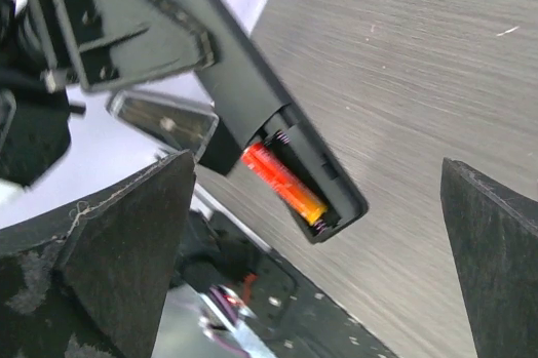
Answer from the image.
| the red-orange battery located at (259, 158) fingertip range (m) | 0.050 |
